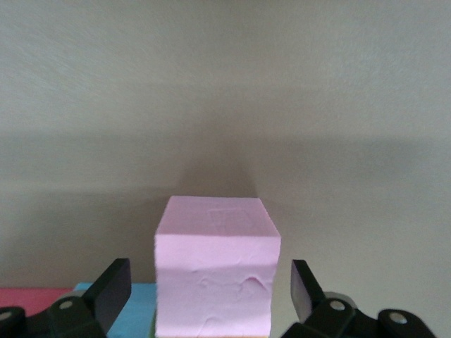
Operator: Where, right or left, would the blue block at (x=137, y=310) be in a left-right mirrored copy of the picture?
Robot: Right
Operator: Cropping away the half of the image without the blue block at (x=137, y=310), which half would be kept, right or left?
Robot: Left
